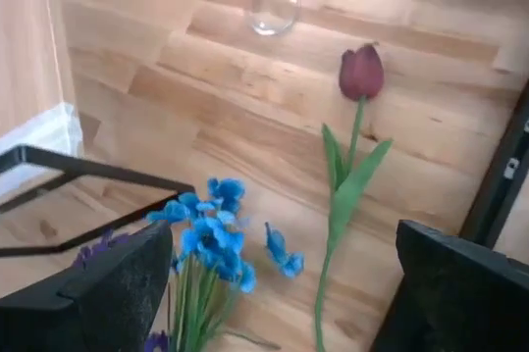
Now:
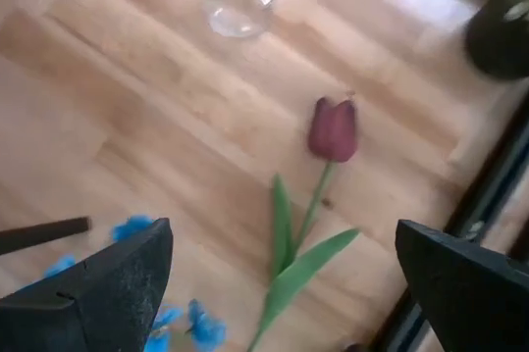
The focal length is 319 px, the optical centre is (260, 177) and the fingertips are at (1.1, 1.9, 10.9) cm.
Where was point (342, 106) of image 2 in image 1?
[360, 52]
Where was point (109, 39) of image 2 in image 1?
[191, 65]
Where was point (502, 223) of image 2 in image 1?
out of view
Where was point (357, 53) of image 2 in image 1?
[376, 10]
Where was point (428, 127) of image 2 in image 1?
[461, 47]
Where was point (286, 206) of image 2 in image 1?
[335, 147]
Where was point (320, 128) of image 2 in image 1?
[345, 75]
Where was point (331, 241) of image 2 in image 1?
[368, 158]
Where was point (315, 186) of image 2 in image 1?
[353, 123]
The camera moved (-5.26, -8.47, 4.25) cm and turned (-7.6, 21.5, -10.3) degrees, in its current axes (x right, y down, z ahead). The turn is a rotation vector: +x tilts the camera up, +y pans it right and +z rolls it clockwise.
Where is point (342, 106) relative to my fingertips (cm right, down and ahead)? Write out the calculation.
Match in image 1: (360, 52)
Lens distortion: small
With the camera's turn undone = (360, 52) rotated by (7.6, -21.5, 10.3) degrees = (264, 19)
Parallax in y = 19 − 106 = -87 px
Pixels from centre = 19 − 177 = -158 px
Depth = (focal length × move down − pixels from centre × move ahead) / parallax = (319 × (-8.47) − (-158) × 4.25) / (-87) = (-2701.93 − (-671.5)) / (-87) = -2030.43 / (-87) = 23.3 cm
Right of the camera = (x − centre x) × depth / focal length = (342 − 260) × 23.3 / 319 = 6.0 cm
Down from the camera = (y − centre y) × depth / focal length = (106 − 177) × 23.3 / 319 = -5.2 cm
From the fingertips = (right, down, depth) − fingertips = (6.0, -5.2, 23.3) − (1.1, 1.9, 10.9) = (4.9, -7.1, 12.4) cm
If I closed now, would that point be between the fingertips? no
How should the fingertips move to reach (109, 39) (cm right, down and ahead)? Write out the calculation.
Match in image 1: (191, 65)
Lens distortion: small
With the camera's turn undone = (191, 65) rotated by (7.6, -21.5, 10.3) degrees = (70, -35)
Parallax in y = -35 − 39 = -74 px
Pixels from centre = -35 − 177 = -212 px
Depth = (focal length × move down − pixels from centre × move ahead) / parallax = (319 × (-8.47) − (-212) × 4.25) / (-74) = (-2701.93 − (-901)) / (-74) = -1800.93 / (-74) = 24.3 cm
Right of the camera ≈ -11.7 cm
Down from the camera ≈ -10.6 cm
From the fingertips = (right, down, depth) − fingertips = (-11.7, -10.6, 24.3) − (1.1, 1.9, 10.9) = (-12.8, -12.5, 13.4) cm
If I closed now, would that point be between the fingertips? no
